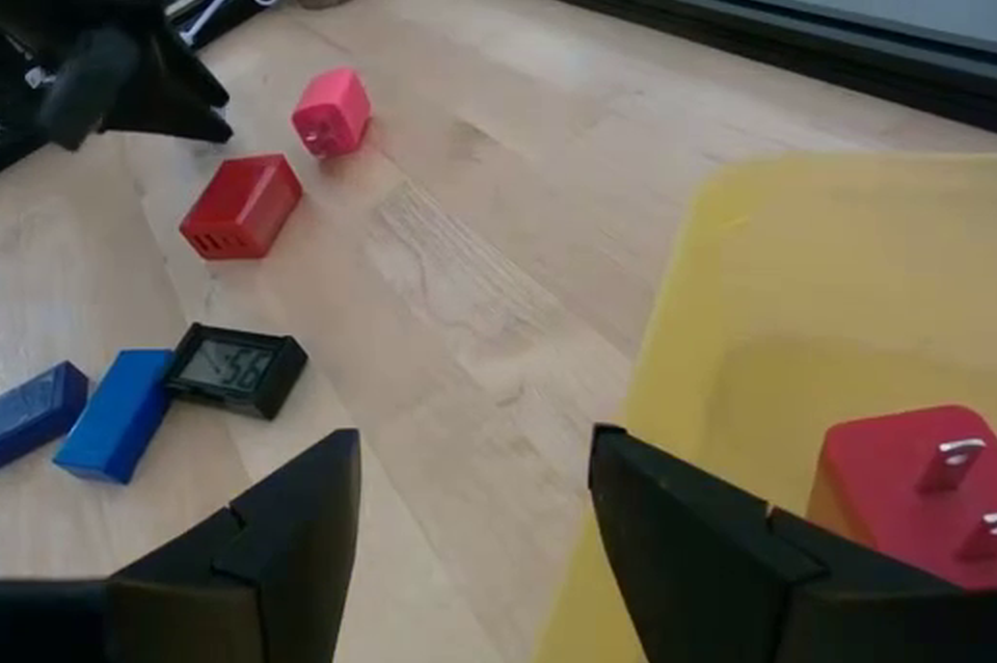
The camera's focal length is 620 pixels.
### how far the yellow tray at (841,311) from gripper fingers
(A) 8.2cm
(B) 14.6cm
(B)

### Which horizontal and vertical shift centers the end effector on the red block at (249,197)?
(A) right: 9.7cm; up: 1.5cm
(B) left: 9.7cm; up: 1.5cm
(B)

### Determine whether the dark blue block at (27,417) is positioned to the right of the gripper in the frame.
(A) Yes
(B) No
(B)

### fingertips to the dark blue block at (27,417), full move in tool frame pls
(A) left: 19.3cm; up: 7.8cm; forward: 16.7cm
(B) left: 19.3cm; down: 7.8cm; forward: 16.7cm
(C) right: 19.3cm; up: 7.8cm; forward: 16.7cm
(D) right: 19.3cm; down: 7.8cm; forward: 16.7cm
(B)

